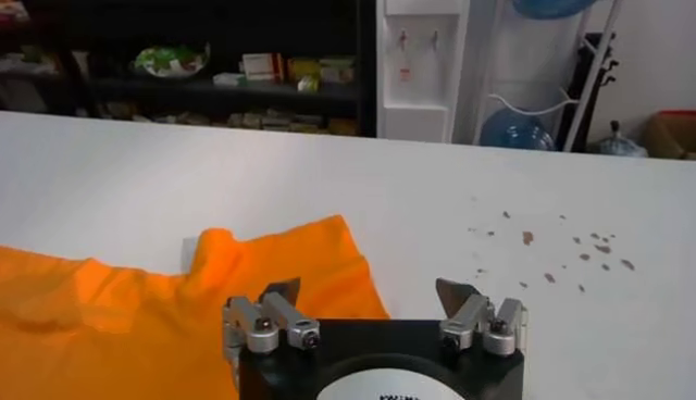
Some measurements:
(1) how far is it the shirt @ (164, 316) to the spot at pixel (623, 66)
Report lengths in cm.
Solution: 185.4 centimeters
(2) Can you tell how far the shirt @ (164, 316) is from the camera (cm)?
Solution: 24.7 centimeters
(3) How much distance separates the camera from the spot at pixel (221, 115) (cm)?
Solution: 189.1 centimeters
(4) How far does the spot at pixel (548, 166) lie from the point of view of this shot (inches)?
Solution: 14.7 inches
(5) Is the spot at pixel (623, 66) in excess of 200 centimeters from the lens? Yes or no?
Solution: no
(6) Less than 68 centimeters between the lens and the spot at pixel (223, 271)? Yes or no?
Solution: yes
